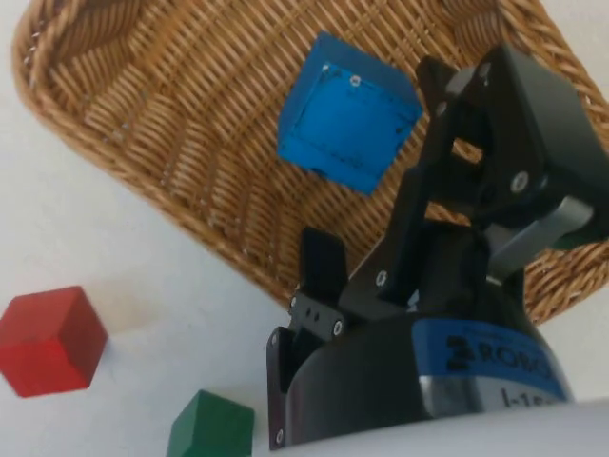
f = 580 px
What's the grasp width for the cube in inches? 2.4in
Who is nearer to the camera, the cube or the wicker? the cube
